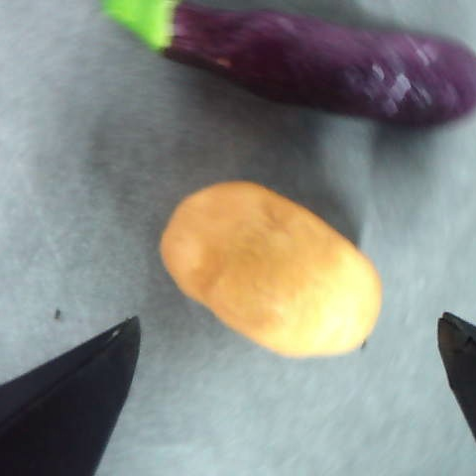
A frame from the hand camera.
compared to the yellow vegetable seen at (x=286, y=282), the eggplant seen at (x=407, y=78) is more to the right in this shot.
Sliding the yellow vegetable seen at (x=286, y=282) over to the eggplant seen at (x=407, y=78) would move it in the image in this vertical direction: up.
